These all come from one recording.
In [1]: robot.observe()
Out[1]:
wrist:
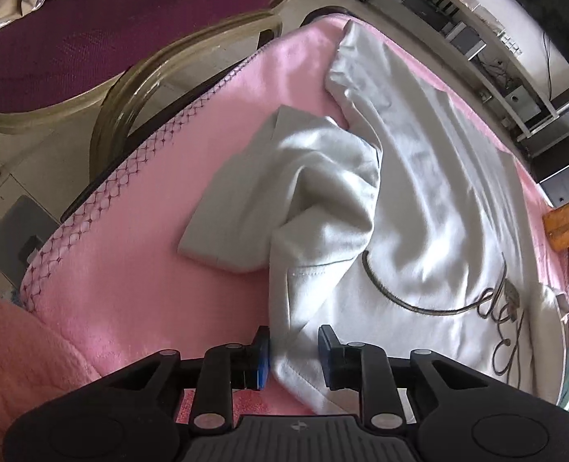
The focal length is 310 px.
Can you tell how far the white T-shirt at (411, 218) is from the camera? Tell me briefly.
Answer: About 228mm from the camera.
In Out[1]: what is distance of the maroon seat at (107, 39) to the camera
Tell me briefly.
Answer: Its depth is about 144mm.
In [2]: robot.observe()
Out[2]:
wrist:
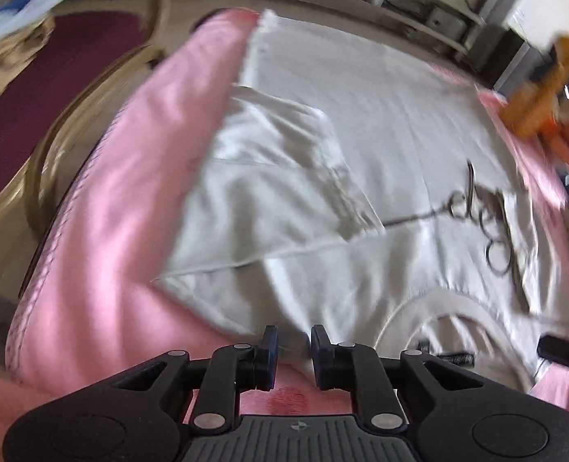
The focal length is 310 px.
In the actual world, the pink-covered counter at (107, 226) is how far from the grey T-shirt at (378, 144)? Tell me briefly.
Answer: About 225mm, straight-line.
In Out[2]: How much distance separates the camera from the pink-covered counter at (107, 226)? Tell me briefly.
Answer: 170mm or so.
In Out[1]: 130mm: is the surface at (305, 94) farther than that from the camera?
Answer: yes
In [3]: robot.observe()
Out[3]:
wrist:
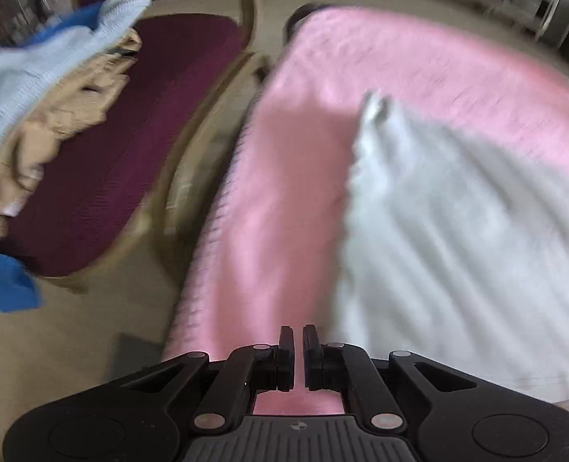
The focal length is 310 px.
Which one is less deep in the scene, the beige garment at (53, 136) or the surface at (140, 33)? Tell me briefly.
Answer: The beige garment at (53, 136) is closer.
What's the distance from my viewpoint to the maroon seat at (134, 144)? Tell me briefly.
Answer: The camera is 211mm from the maroon seat at (134, 144).
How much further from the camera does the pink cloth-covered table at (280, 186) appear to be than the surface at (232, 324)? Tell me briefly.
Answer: 54mm, approximately.
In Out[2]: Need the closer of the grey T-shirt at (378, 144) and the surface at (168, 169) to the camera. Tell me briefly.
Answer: The surface at (168, 169) is closer to the camera.
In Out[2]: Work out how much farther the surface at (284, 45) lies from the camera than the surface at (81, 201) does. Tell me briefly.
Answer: 179mm, approximately.
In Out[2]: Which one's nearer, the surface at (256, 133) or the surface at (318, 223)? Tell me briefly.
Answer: The closer one is the surface at (318, 223).
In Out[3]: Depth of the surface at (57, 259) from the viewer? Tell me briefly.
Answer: The camera is 184mm from the surface at (57, 259).
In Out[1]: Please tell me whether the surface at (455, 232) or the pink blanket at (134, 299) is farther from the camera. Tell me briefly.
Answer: The surface at (455, 232) is more distant.
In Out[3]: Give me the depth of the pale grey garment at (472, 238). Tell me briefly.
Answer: It's about 214mm away.
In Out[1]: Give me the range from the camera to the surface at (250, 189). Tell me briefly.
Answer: I'd say 171mm.
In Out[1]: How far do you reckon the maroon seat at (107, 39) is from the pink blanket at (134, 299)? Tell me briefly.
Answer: 166mm or so.
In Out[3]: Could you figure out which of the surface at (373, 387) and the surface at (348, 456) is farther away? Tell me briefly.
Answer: The more distant is the surface at (373, 387).
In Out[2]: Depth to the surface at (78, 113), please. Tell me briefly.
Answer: Approximately 218mm.
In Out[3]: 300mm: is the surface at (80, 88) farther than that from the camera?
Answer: no
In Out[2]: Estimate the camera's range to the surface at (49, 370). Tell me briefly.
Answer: 115mm or so.
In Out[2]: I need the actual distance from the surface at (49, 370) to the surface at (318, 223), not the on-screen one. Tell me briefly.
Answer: Around 184mm, point to point.
